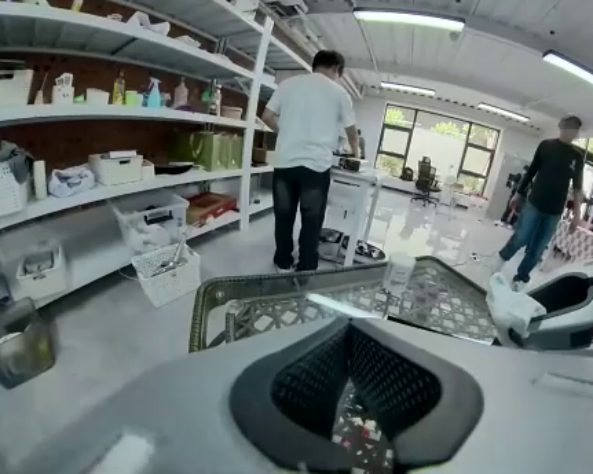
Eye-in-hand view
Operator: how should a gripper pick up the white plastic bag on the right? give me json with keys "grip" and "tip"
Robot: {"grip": "gentle pinch on a gathered fold", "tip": "lift slowly so it doesn't tear or spill anything inside"}
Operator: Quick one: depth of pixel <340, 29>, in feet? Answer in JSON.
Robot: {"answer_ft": 7.5}
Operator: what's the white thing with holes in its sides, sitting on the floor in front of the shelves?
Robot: it's a white plastic basket with some things in it.
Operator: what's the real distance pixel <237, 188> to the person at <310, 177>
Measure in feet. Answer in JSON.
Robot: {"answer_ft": 5.2}
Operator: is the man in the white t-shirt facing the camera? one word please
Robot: no
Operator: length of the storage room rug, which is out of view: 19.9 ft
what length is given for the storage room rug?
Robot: 19.9 ft
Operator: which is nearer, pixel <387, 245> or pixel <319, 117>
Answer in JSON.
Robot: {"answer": "pixel <319, 117>"}
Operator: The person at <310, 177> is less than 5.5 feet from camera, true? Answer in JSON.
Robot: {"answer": true}
